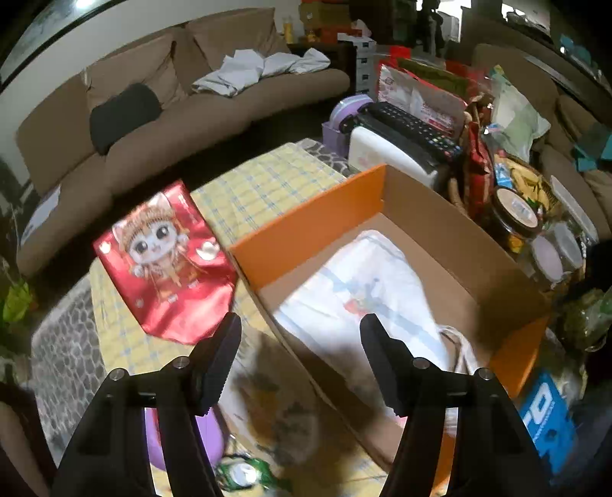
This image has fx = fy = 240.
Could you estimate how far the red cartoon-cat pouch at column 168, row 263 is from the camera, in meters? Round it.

Roughly 0.25 m.

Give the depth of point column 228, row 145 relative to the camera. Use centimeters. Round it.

I'd estimate 83 cm.

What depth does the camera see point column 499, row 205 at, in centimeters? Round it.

The camera is 22 cm from point column 499, row 205.

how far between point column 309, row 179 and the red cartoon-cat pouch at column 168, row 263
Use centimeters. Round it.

28 cm or so.

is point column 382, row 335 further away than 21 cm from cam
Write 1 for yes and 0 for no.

0

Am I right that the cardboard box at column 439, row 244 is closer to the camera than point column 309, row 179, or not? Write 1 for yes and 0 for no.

1

